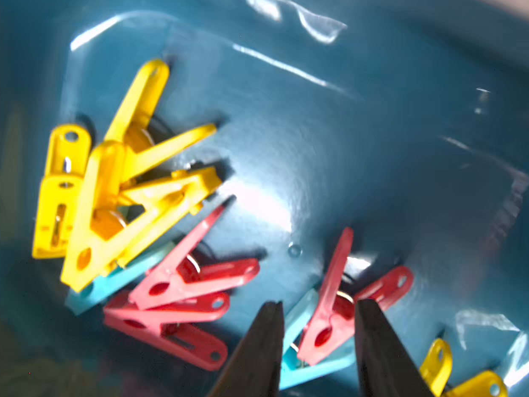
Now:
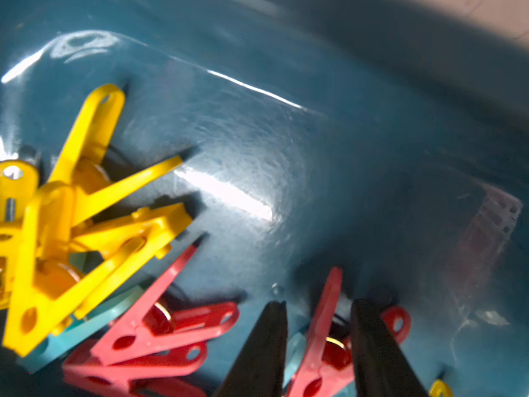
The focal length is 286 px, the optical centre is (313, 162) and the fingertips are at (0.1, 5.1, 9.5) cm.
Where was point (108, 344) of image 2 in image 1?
[145, 290]
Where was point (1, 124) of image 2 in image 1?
[64, 94]
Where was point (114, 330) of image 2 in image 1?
[150, 277]
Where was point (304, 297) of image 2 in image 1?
[317, 257]
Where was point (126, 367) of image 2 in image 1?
[159, 312]
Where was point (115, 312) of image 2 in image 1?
[151, 262]
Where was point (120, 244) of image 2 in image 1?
[161, 199]
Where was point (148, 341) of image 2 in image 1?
[180, 287]
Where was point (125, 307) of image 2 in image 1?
[159, 258]
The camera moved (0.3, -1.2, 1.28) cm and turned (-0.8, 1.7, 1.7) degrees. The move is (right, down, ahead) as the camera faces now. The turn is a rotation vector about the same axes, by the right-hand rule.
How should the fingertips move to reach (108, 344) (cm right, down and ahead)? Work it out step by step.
In image 1: (145, 290)
Lens distortion: small
Corrected for the turn = (145, 290) rotated by (0.8, -1.7, -1.7) degrees = (138, 293)
Parallax in y = 293 − 344 = -51 px
Pixels from centre = 293 − 162 = 131 px
Depth = (focal length × move down − pixels from centre × move ahead) ÷ parallax = (286 × (-1.2) − 131 × 1.28) ÷ (-51) = (-343.2 − 167.68) ÷ (-51) = -510.88 ÷ (-51) = 10.0 cm
Right of the camera ≈ -7.2 cm
Down from the camera ≈ 6.0 cm
Offset = (right, down, depth) − fingertips = (-7.2, 6.0, 10.0) − (0.1, 5.1, 9.5) = (-7.3, 0.9, 0.5) cm
Between the fingers? no
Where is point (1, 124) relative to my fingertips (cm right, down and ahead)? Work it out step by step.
In image 1: (64, 94)
Lens distortion: small
Corrected for the turn = (64, 94) rotated by (0.8, -1.7, -1.7) degrees = (46, 96)
Parallax in x = 46 − 1 = 45 px
Pixels from centre = 46 − 313 = -267 px
Depth = (focal length × move right − pixels from centre × move ahead) ÷ parallax = (286 × 0.3 − (-267) × 1.28) ÷ 45 = (85.8 − (-341.76)) ÷ 45 = 427.56 ÷ 45 = 9.5 cm
Right of the camera = (x − centre x) × depth ÷ focal length = (1 − 313) × 9.5 ÷ 286 = -10.4 cm
Down from the camera = (y − centre y) × depth ÷ focal length = (124 − 162) × 9.5 ÷ 286 = -1.3 cm
Offset = (right, down, depth) − fingertips = (-10.4, -1.3, 9.5) − (0.1, 5.1, 9.5) = (-10.5, -6.4, 0.0) cm
Between the fingers? no
